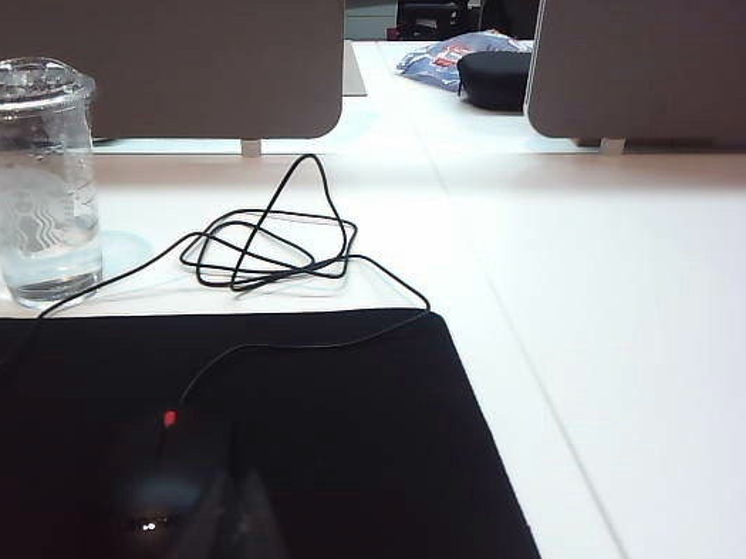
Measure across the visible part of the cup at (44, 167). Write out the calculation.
Physical span ~ 16.0 cm
Endpoints: (1, 61), (91, 284)
Apparent span = sqrt((91 - 1)**2 + (284 - 61)**2) = 240 px
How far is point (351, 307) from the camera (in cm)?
44.3
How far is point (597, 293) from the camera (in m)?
0.458
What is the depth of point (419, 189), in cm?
63.6
